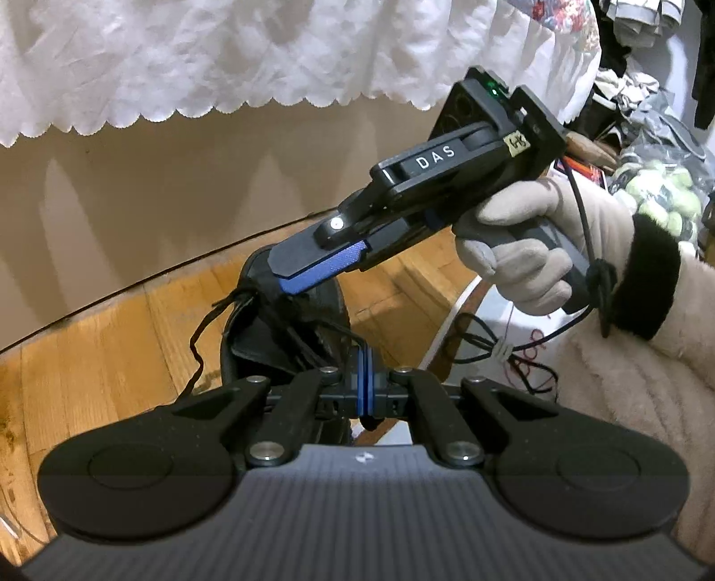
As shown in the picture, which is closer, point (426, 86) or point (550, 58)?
point (426, 86)

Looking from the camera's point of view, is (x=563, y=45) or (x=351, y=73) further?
(x=563, y=45)

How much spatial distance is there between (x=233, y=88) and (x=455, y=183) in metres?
0.235

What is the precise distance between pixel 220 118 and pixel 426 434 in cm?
34.5

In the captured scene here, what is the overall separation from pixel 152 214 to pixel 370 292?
27.0 cm

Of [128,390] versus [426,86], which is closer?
[128,390]

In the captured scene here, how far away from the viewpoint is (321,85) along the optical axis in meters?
0.319

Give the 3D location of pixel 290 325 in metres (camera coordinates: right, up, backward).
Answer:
(-0.050, -0.035, -0.233)

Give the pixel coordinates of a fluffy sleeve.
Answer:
(648,380)

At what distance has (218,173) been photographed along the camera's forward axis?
0.340 metres

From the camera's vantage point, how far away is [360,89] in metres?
0.373

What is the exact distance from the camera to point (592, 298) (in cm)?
17.7

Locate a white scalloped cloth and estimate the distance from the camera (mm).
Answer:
(223, 58), 234 mm

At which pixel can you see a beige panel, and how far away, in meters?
[156, 201], 0.307 meters

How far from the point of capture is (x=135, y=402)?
25.1 centimetres

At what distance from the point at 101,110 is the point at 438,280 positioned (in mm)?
420

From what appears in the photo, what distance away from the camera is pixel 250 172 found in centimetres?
36.7

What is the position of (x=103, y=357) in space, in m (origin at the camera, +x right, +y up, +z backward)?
(-0.280, -0.089, -0.273)

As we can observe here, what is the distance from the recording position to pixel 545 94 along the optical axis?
1.829 feet

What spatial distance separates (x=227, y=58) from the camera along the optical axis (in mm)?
237
